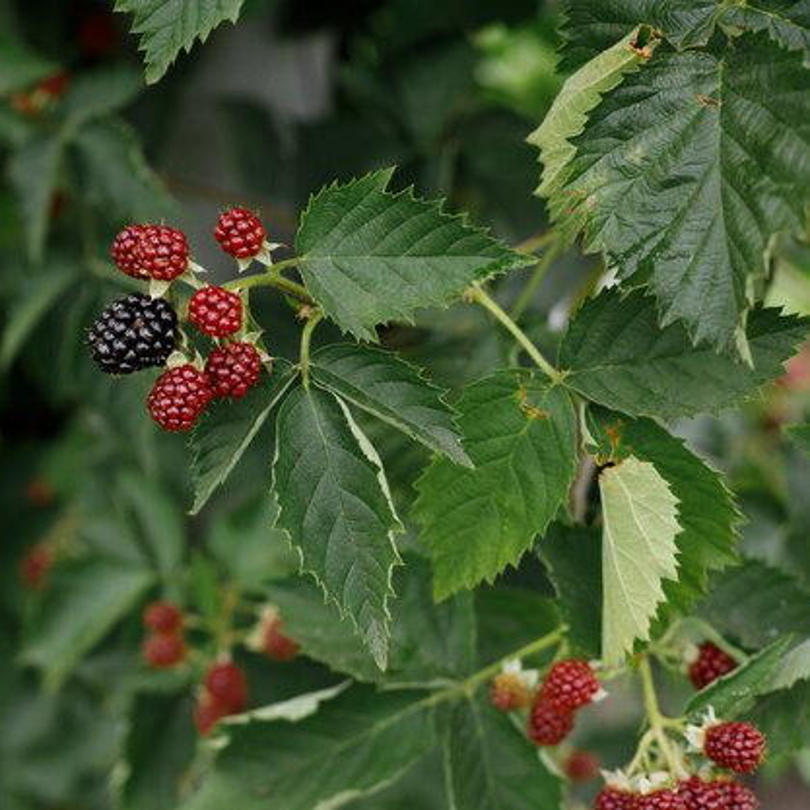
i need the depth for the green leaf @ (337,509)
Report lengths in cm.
I'd estimate 47.8 cm.
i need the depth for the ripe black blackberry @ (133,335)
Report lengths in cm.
I'd estimate 47.6 cm.
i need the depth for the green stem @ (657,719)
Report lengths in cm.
I'd estimate 49.5 cm.
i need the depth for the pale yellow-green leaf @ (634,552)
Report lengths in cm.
I'd estimate 49.3 cm.
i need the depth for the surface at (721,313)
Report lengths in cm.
I'd estimate 46.0 cm.
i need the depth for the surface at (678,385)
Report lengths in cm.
I'd estimate 49.6 cm.
